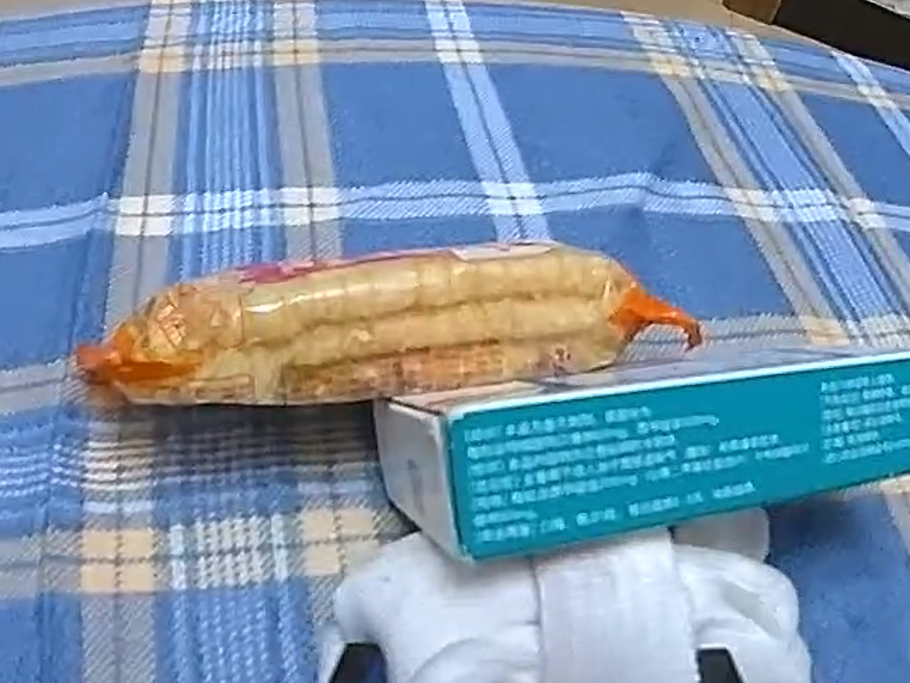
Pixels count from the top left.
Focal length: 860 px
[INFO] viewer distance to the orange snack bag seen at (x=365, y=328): 12.7 centimetres
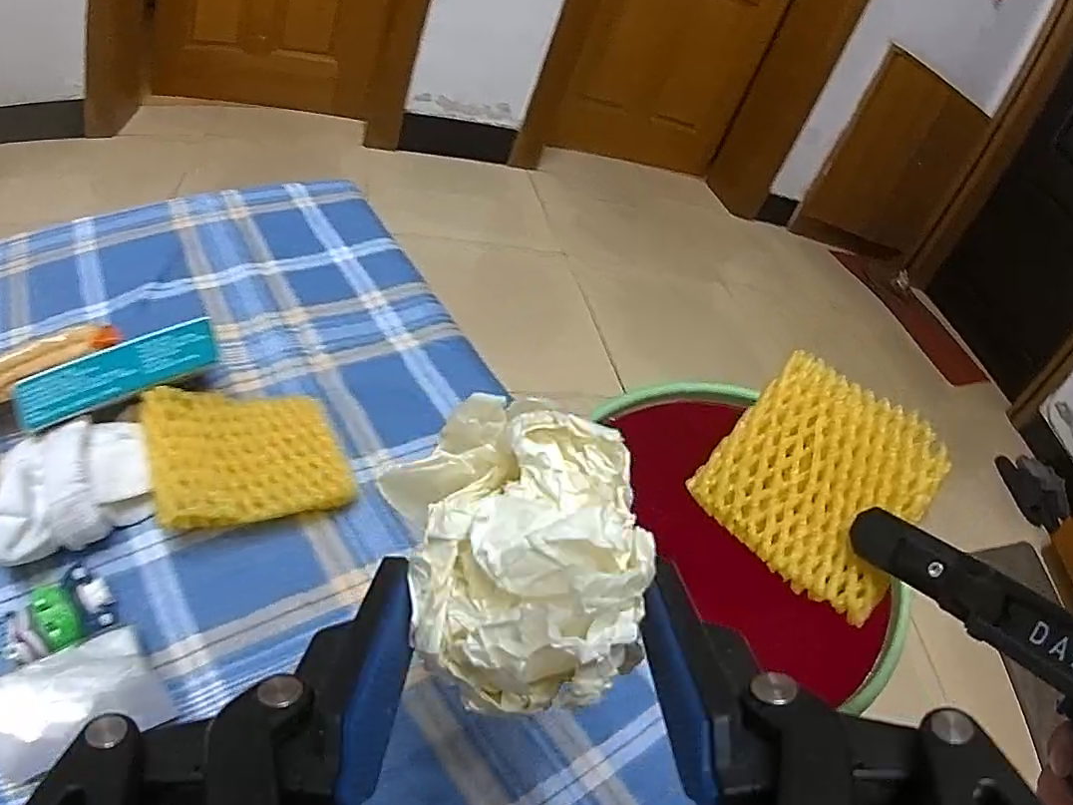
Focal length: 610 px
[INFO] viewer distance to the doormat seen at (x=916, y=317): 214.5 centimetres
